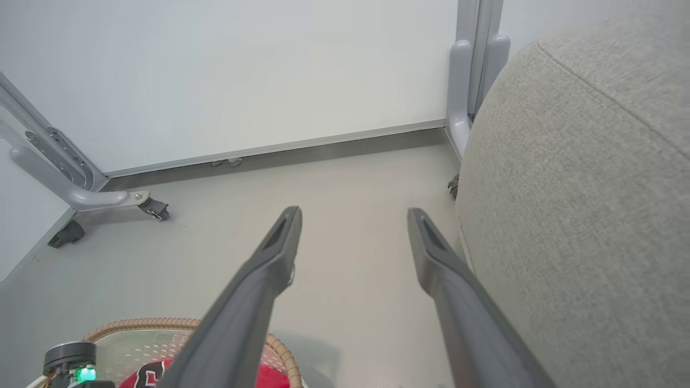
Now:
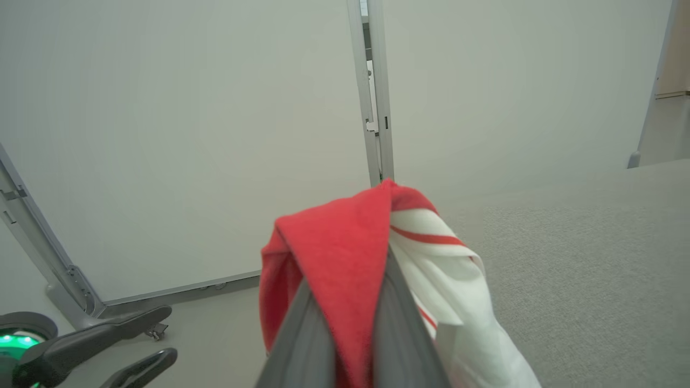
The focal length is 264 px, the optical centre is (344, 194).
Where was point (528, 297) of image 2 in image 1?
out of view
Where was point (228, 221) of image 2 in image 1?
[224, 67]
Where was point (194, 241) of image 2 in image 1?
[184, 97]
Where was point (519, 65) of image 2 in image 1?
out of view
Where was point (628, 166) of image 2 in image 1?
out of view
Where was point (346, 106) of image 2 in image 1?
out of view
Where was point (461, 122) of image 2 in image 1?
out of view
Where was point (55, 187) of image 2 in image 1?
out of view
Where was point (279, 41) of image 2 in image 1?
out of view
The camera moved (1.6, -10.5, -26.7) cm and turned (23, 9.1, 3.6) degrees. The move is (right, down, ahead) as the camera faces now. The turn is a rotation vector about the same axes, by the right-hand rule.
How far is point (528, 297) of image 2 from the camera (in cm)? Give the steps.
In image 1: out of view, so can't triangulate
Estimated depth: about 28.6 cm
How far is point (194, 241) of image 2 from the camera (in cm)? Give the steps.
In image 1: (184, 97)
Lens distortion: small
Without the rotation = (184, 97) rotated by (-23, -9.1, -3.6) degrees = (129, 215)
Shift in x = 129 - 194 = -65 px
Pixels from centre = 129 - 344 = -215 px
Depth = (focal length * move right - pixels from centre * move ahead) / shift = (264 * 1.6 - (-215) * (-26.7)) / (-65) = (422.4 - 5740.5) / (-65) = -5318.1 / (-65) = 81.8 cm
